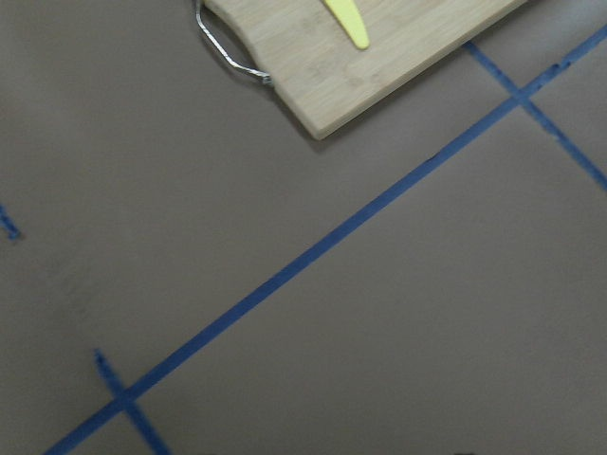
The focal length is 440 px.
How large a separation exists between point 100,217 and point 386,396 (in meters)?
0.26

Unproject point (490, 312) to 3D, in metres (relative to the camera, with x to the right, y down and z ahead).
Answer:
(0.141, 0.062, 0.334)

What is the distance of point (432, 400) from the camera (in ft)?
1.05

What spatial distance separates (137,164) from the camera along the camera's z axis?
13.97 inches

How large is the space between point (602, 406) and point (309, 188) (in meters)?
0.27

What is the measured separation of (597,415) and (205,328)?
0.958ft

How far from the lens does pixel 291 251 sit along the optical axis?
0.34 metres

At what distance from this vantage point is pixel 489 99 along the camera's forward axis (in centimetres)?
37.5

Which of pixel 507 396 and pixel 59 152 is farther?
pixel 59 152

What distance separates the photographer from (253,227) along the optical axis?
0.34m

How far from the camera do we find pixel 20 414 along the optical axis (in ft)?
1.03

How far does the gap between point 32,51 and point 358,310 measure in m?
0.35

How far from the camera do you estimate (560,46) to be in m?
0.39

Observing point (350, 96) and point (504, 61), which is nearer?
point (350, 96)

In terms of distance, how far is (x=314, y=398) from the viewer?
0.32 meters

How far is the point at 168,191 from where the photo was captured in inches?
13.79

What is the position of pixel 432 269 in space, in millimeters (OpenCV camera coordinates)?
(99, 31, 340)

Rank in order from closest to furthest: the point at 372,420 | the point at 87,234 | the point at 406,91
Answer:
the point at 372,420, the point at 87,234, the point at 406,91

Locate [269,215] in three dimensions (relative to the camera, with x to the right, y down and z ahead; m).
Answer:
(-0.027, -0.011, 0.348)

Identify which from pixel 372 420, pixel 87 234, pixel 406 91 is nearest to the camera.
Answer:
pixel 372 420

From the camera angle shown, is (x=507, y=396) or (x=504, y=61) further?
(x=504, y=61)

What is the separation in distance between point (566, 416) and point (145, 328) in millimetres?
314

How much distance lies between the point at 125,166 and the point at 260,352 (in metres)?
0.18
